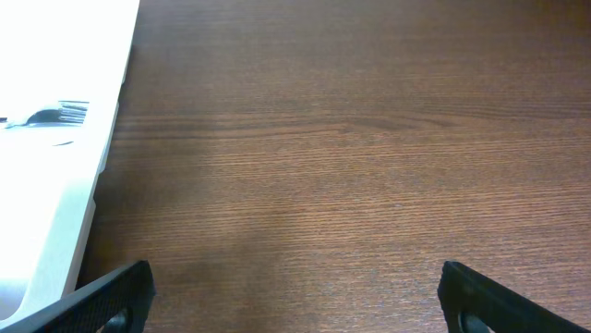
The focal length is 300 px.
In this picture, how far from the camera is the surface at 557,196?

230 mm.

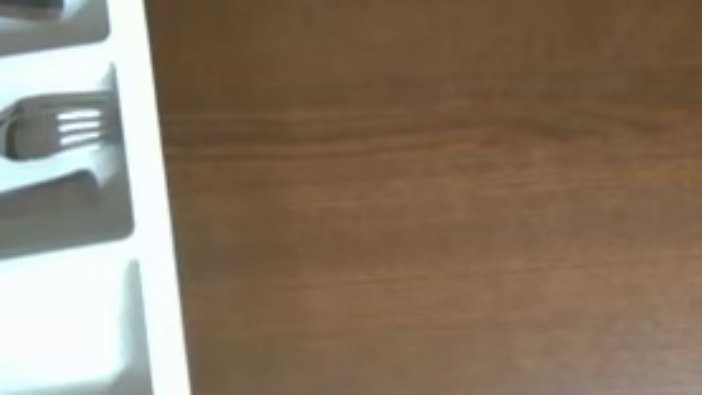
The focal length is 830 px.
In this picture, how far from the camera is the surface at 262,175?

471 mm.

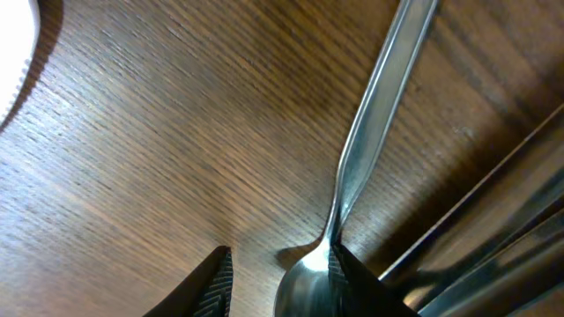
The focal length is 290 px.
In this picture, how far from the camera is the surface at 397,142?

79 mm.

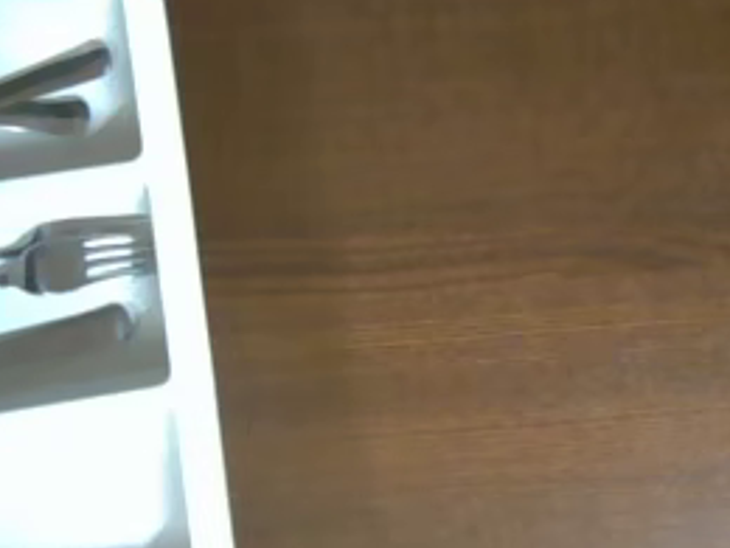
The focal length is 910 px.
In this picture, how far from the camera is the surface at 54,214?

473 mm.

